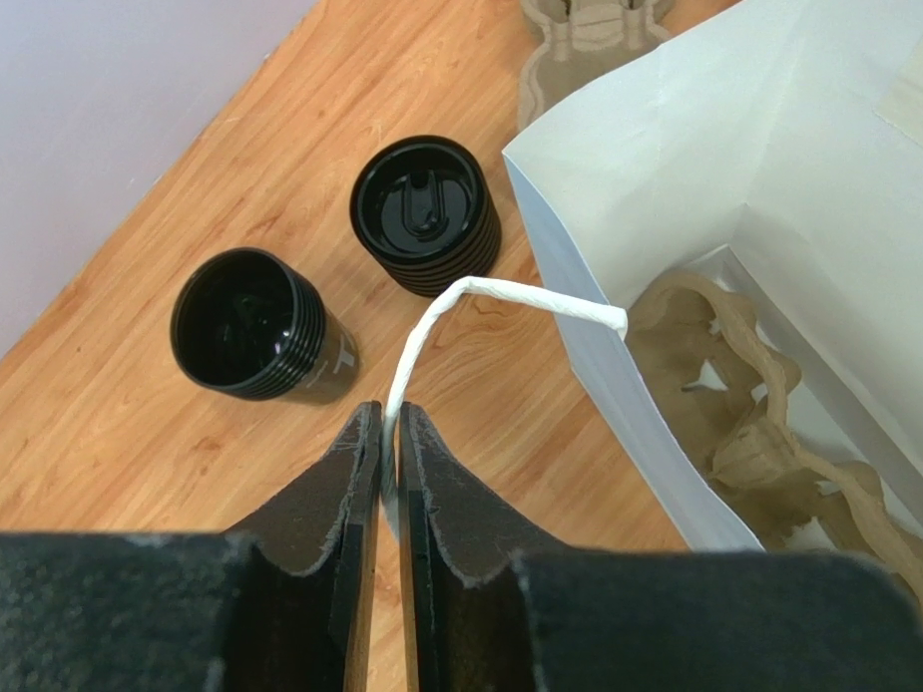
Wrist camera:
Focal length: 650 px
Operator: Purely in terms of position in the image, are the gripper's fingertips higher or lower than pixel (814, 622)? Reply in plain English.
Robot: In the image, the gripper's fingertips appear higher than pixel (814, 622).
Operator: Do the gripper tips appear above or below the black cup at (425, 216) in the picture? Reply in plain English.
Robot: The gripper tips appear below the black cup at (425, 216) in the picture.
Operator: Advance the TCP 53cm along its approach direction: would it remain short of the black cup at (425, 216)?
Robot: No.
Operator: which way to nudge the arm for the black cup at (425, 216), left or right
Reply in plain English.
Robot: With the gripper as reference, the black cup at (425, 216) sits to the right.
